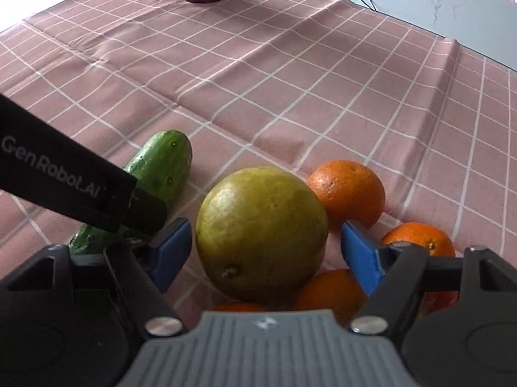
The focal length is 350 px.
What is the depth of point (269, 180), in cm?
15.5
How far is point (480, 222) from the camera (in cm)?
21.3
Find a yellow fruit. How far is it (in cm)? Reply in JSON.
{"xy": [261, 229], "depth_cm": 14.1}
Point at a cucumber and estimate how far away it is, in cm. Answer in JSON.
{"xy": [159, 166], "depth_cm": 19.3}
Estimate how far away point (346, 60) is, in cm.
36.2
